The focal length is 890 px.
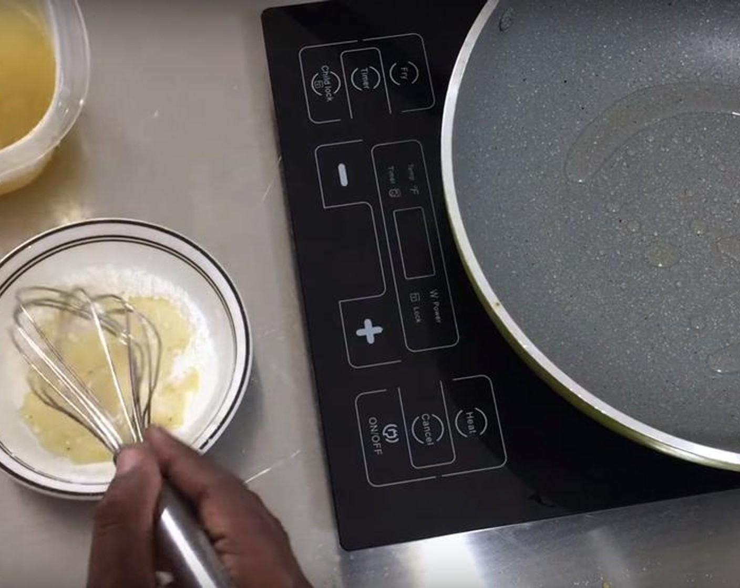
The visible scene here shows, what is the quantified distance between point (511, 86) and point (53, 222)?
1.08 ft

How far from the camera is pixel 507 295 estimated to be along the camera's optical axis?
594 mm

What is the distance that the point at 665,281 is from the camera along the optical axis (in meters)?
0.62

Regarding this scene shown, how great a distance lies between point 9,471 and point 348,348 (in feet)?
0.70

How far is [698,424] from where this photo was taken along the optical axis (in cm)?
57

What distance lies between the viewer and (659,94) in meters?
0.66

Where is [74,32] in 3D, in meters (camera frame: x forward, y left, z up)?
(0.58, 0.19, 0.17)

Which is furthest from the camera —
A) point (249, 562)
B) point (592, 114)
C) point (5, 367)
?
point (592, 114)

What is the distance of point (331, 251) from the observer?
1.92ft

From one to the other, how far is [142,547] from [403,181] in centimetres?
30

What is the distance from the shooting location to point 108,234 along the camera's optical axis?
56cm

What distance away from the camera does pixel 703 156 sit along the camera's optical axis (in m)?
0.65

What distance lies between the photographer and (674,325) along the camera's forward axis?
60 cm

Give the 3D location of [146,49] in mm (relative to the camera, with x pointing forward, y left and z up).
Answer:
(632, 159, 175)

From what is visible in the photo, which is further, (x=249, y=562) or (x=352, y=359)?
(x=352, y=359)

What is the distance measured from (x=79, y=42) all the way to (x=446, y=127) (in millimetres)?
250

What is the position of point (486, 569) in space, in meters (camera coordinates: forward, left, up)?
(0.54, -0.07, -0.17)

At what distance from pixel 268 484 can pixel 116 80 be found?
0.99 ft

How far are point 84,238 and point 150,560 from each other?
0.22m

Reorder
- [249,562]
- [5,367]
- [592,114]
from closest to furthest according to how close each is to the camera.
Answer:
[249,562] < [5,367] < [592,114]

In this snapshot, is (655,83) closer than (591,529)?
No

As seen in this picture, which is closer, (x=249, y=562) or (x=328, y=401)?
(x=249, y=562)

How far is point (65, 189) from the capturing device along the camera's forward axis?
597 mm
